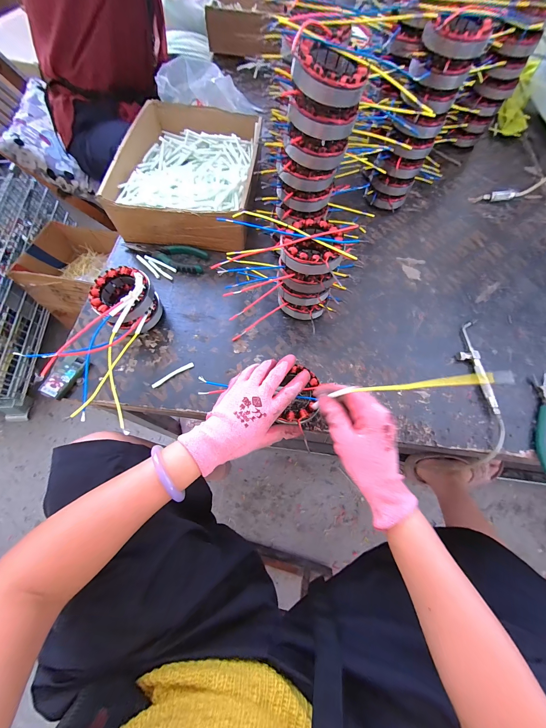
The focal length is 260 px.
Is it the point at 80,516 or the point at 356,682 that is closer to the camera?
the point at 80,516

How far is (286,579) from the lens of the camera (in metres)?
0.770

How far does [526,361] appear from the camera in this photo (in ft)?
1.427

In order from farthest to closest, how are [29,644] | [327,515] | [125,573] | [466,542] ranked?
[327,515] > [466,542] > [125,573] > [29,644]

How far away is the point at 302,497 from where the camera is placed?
2.729ft

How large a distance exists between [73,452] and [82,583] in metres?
0.135

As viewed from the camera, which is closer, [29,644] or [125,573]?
[29,644]

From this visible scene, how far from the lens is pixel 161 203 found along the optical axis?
444mm

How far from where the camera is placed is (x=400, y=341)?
44.8cm

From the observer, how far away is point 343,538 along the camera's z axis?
786 millimetres

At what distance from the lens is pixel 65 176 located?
77.8 cm

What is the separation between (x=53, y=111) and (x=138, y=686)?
115.5 centimetres

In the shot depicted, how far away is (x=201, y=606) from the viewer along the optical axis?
349 millimetres

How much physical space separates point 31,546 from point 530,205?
1.017 metres

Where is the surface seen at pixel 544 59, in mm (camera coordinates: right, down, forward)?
(675, -756, 652)

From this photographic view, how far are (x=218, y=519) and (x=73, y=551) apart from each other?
0.639 m

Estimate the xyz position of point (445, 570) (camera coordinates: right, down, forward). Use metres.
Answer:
(0.160, 0.191, 0.244)

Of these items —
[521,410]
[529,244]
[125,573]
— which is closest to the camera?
[125,573]

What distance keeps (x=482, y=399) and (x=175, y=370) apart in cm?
47.6

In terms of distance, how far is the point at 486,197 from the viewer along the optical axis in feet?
1.948

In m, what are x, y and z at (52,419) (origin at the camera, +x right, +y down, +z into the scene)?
(-0.779, 0.196, 0.928)

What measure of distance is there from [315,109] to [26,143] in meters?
0.874

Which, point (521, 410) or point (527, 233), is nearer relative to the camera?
point (521, 410)
